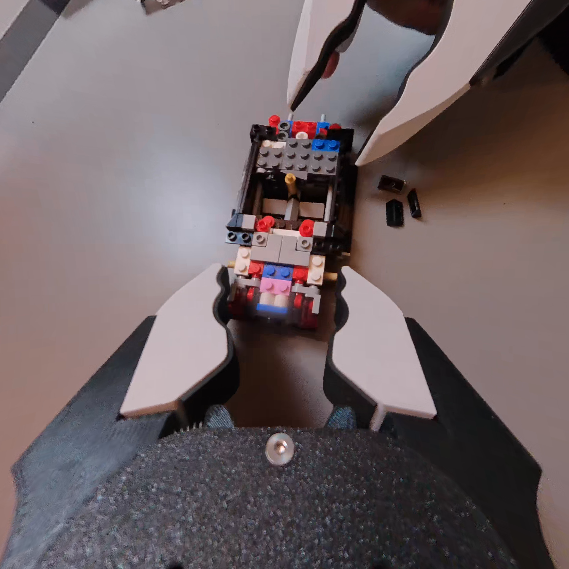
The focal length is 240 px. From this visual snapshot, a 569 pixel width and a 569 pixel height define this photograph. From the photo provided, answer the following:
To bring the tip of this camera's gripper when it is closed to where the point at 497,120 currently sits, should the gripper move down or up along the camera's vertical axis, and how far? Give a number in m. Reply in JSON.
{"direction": "up", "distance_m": 0.103}

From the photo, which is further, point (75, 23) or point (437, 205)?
point (75, 23)

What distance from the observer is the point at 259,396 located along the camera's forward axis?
132mm

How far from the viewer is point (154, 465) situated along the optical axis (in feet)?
0.151

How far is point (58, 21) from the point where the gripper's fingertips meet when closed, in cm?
34.3

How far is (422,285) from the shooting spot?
0.460 feet

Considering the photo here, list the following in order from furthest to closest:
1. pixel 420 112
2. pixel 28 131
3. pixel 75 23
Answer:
1. pixel 75 23
2. pixel 28 131
3. pixel 420 112

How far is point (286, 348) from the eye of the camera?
13.8 cm

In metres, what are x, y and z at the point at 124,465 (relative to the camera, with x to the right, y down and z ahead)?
(-0.031, 0.035, 0.046)

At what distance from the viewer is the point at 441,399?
63 millimetres

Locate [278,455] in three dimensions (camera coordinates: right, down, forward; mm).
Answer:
(-1, 37, 52)

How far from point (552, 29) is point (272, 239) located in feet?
0.839

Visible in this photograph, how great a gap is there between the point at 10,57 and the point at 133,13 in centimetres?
12.3

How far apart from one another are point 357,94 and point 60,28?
0.963 feet

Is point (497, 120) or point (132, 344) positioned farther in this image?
point (497, 120)

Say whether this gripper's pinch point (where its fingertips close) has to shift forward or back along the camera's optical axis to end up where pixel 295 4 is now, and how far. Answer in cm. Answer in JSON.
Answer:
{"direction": "forward", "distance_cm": 6.8}

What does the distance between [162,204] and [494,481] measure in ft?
0.662

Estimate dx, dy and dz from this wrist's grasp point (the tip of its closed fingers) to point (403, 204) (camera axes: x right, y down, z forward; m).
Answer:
(0.078, -0.042, 0.011)

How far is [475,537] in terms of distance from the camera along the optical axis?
0.128 feet

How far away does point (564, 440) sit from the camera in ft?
0.377

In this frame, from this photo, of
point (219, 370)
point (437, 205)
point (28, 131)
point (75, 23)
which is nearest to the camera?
point (219, 370)

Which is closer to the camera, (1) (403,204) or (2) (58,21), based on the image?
(1) (403,204)

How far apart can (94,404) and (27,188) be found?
220mm

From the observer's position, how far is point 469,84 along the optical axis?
10.7 centimetres

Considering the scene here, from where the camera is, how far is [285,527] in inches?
1.55

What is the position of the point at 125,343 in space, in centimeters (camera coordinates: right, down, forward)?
(-5.1, 1.9, 7.7)

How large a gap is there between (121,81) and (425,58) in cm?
23.6
